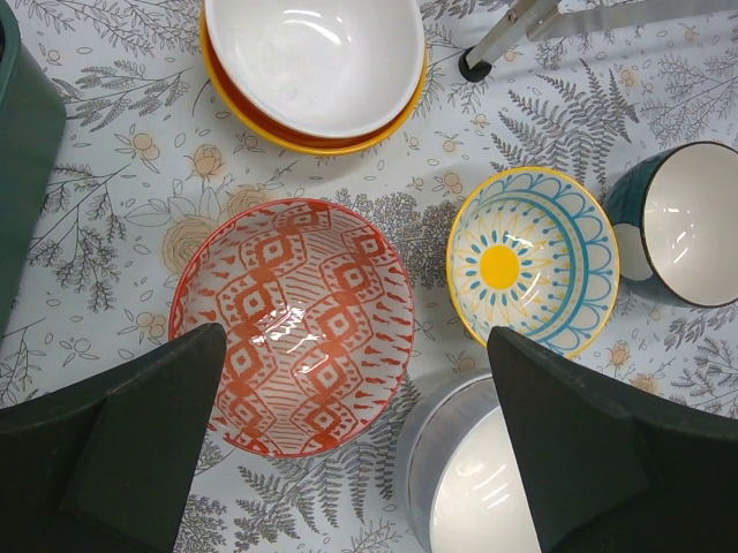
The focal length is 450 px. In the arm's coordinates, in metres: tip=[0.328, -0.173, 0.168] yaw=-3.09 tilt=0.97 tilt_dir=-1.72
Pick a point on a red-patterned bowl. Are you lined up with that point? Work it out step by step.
Red-patterned bowl: pixel (306, 287)
Spot straight below the gripper: (305, 325)
Gap right in the image: about 0.000 m
Gap up in the image: about 0.021 m
Image right, in the arm's axes = (cos(yaw), sin(yaw)) = (cos(-3.09), sin(-3.09)) = (-0.999, -0.052)
Image up, in the arm's axes = (-sin(yaw), cos(yaw)) = (0.052, -0.999)
Move = gap right * image right + gap up * image up = 0.000 * (-0.999, -0.052) + 0.021 * (0.052, -0.999) = (0.001, -0.021) m
Target = tip + move = (0.328, -0.173) + (0.001, -0.021) = (0.329, -0.194) m
Distance to move = sqrt(0.001^2 + (-0.021)^2) = 0.021 m
Lined up (within 0.02 m)? 0.021 >= 0.02, so no
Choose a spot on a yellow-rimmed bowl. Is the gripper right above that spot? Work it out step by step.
Yellow-rimmed bowl: pixel (301, 143)
Spot straight below the gripper: (305, 325)
Gap right in the image: about -0.006 m
Gap up in the image: about 0.098 m
Image right, in the arm's axes = (cos(yaw), sin(yaw)) = (cos(-3.09), sin(-3.09)) = (-0.999, -0.052)
Image up, in the arm's axes = (-sin(yaw), cos(yaw)) = (0.052, -0.999)
Move = gap right * image right + gap up * image up = -0.006 * (-0.999, -0.052) + 0.098 * (0.052, -0.999) = (0.011, -0.098) m
Target = tip + move = (0.328, -0.173) + (0.011, -0.098) = (0.339, -0.271) m
Distance to move = sqrt(0.011^2 + (-0.098)^2) = 0.099 m
Lined up (within 0.02 m)? 0.099 >= 0.02, so no
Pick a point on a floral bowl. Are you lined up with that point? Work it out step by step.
Floral bowl: pixel (532, 252)
Spot straight below the gripper: (305, 325)
Gap right in the image: about 0.165 m
Gap up in the image: about 0.051 m
Image right, in the arm's axes = (cos(yaw), sin(yaw)) = (cos(-3.09), sin(-3.09)) = (-0.999, -0.052)
Image up, in the arm's axes = (-sin(yaw), cos(yaw)) = (0.052, -0.999)
Move = gap right * image right + gap up * image up = 0.165 * (-0.999, -0.052) + 0.051 * (0.052, -0.999) = (-0.162, -0.060) m
Target = tip + move = (0.328, -0.173) + (-0.162, -0.060) = (0.166, -0.233) m
Distance to move = sqrt((-0.162)^2 + (-0.060)^2) = 0.173 m
Lined up (within 0.02 m)? 0.173 >= 0.02, so no
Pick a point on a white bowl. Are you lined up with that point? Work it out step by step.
White bowl: pixel (331, 68)
Spot straight below the gripper: (305, 325)
Gap right in the image: about 0.016 m
Gap up in the image: about 0.157 m
Image right, in the arm's axes = (cos(yaw), sin(yaw)) = (cos(-3.09), sin(-3.09)) = (-0.999, -0.052)
Image up, in the arm's axes = (-sin(yaw), cos(yaw)) = (0.052, -0.999)
Move = gap right * image right + gap up * image up = 0.016 * (-0.999, -0.052) + 0.157 * (0.052, -0.999) = (-0.008, -0.158) m
Target = tip + move = (0.328, -0.173) + (-0.008, -0.158) = (0.320, -0.331) m
Distance to move = sqrt((-0.008)^2 + (-0.158)^2) = 0.158 m
Lined up (within 0.02 m)? 0.158 >= 0.02, so no
